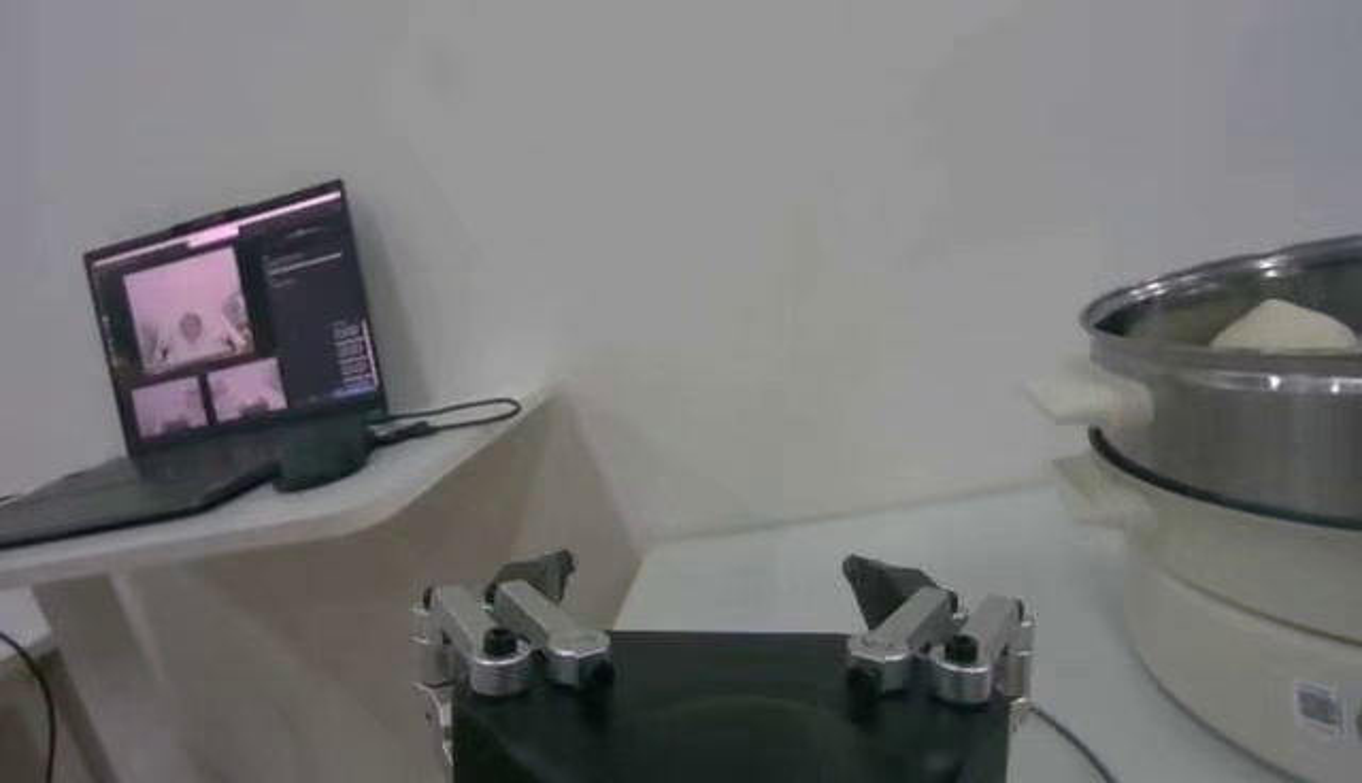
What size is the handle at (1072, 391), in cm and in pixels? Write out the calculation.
Real size ≈ 6.5 cm
Opposite edges: (1026, 387), (1151, 400)
Size in pixels = √((1151 − 1026)² + (400 − 387)²) = 126 px
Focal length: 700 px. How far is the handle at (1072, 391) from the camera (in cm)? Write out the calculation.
Distance = focal length × real size / size in pixels = 700 × 6.5 / 126 = 36.1 cm
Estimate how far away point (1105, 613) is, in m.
0.492
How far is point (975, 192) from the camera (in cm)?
65.9
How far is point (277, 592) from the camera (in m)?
0.888
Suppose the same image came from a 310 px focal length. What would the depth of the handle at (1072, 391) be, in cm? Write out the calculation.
Distance = focal length × real size / size in pixels = 310 × 6.5 / 126 = 16.0 cm
